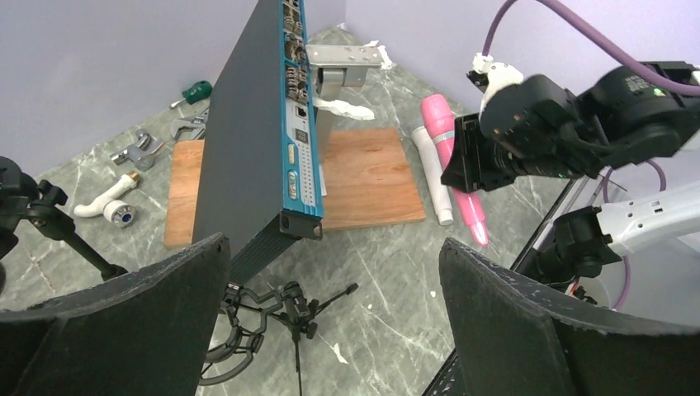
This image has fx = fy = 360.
Operator: How far does the hand have to reach forward to get level with the tripod at (30, 200)? (in cm) Digits only.
Robot: 10.7
Operator: so is the tripod at (30, 200) left of the tool tip or what
(Y/N)
Robot: Y
